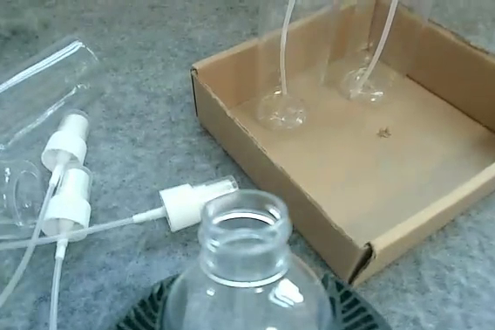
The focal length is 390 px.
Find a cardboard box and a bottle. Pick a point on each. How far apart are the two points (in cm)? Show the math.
Cardboard box: pixel (365, 194), depth ≈ 22.8 cm
Bottle: pixel (247, 320), depth ≈ 10.0 cm
Offset in the image plane ≈ 8.3 cm
Depth offset = 22.8 − 10.0 = 12.8 cm
Distance = √(offset in the image plane² + depth offset²) = √(8.3² + 12.8²) = 15.3 cm
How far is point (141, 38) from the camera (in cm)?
32.9
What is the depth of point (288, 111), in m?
0.270
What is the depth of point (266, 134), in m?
0.257
